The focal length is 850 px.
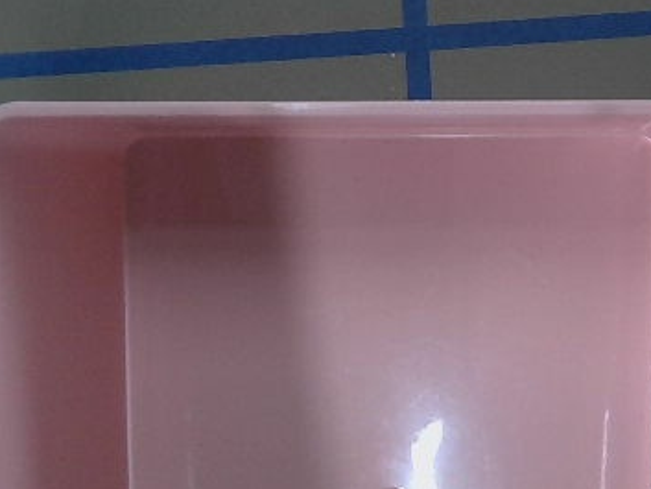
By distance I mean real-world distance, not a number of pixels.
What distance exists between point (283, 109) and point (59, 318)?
123 mm

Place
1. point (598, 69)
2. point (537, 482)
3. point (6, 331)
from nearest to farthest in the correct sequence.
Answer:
1. point (6, 331)
2. point (598, 69)
3. point (537, 482)

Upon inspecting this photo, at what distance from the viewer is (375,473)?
0.368m

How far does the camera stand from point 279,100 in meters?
0.353

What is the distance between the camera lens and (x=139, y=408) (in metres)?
0.374

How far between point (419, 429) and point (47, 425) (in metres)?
0.146

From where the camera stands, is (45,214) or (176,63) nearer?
(45,214)

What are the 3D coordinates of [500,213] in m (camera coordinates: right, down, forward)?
(0.072, -0.013, 0.347)

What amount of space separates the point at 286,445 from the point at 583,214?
157 mm

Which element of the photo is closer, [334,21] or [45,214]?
[45,214]

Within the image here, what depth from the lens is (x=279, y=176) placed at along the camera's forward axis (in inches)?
13.94

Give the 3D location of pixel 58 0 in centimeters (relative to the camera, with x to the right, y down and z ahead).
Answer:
(-11.0, -10.1, 35.7)

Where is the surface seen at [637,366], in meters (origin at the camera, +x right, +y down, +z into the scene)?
(0.130, 0.051, 0.351)

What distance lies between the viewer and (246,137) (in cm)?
35.3

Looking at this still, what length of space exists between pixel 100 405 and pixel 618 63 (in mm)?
248

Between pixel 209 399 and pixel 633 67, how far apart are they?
22.4 cm

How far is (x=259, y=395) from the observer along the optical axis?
36.9 cm

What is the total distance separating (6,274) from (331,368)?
0.453 ft

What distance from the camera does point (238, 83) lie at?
354mm

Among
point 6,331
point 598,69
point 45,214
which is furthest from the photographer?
point 598,69

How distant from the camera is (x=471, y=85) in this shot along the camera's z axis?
0.344 meters

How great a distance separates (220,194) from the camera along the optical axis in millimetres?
358
